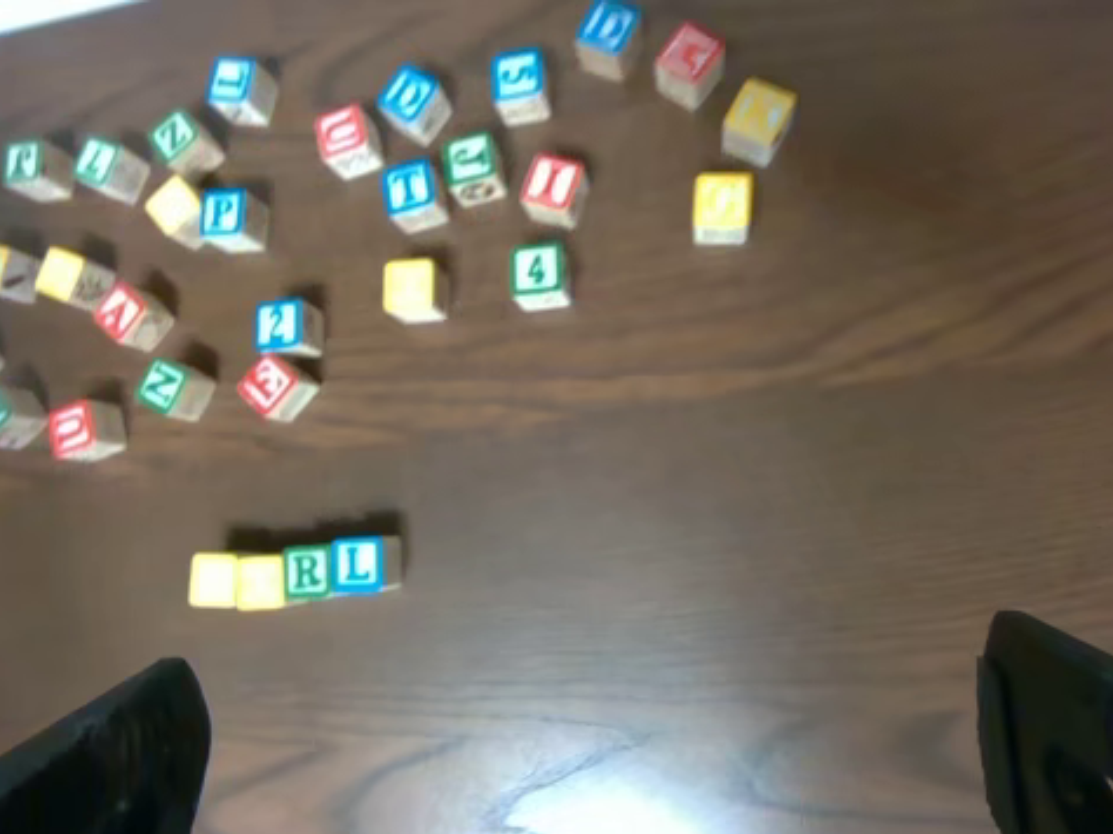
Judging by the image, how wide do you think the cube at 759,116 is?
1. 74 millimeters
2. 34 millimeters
2.
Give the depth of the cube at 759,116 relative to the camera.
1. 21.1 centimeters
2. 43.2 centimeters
2.
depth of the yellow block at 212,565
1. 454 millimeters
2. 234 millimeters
1.
